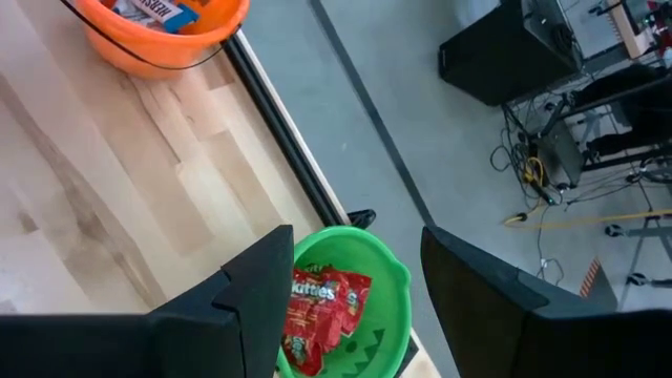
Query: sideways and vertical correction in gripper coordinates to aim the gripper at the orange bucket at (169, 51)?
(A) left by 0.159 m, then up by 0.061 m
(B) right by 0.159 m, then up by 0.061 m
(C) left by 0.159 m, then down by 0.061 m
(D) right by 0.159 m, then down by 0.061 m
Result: (A) left by 0.159 m, then up by 0.061 m
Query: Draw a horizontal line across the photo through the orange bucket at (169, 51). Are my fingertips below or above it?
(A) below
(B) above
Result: (A) below
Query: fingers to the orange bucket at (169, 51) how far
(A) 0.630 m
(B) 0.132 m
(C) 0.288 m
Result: (C) 0.288 m
